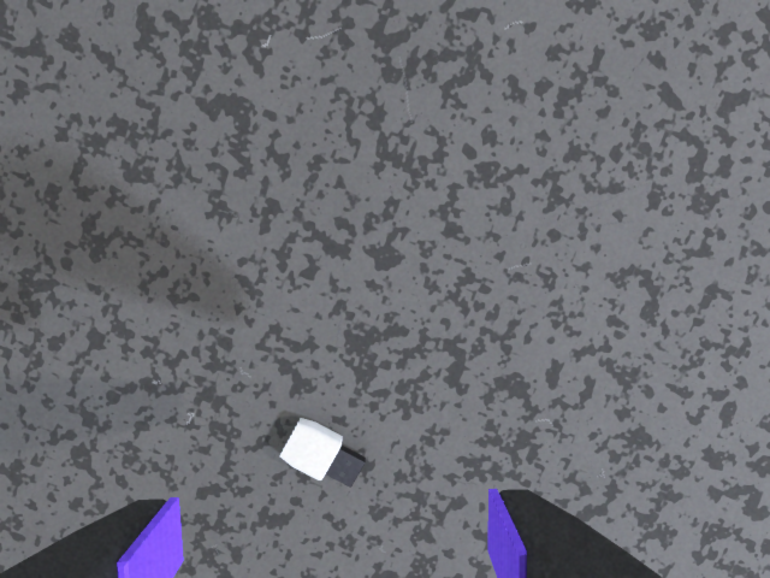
**For the plug, what's the left/right correction for the gripper? In centimeters, please. Answer in a sentence.**
I need to move sideways to line up with the plug, and the move is 1.3cm to the left.

**Sideways move to line up with the spot at pixel (271,397), please. In centimeters, please. Answer in a sentence.**
Laterally, the spot at pixel (271,397) lies away from the gripper tips by 3.5cm to the left.

**relative position of the spot at pixel (680,82) wrt fingertips in gripper coords
In centimeters, please. Answer in a sentence.**
Relative to the jaws and in their own frame, the spot at pixel (680,82) is 12.1cm to the right, 11.5cm up and 9.0cm forward.

**how to center the jaws on the spot at pixel (254,201)? left or right, up or down, how much
In centimeters, please. Answer in a sentence.**
Depth aside, aligning with the spot at pixel (254,201) needs a move of 3.9cm to the left and 7.1cm up.

**fingertips to the spot at pixel (271,397), forward component along the gripper's pointing direction only? In centimeters, please. Answer in a sentence.**
The fingertips would come level with the spot at pixel (271,397) after a forward move of 9.2cm.

**How far ahead of your fingertips is the plug, counting only the way the gripper faces? In centimeters, please. Answer in a sentence.**
Along where the gripper points, the separation between its tips and the plug is 8.2cm.

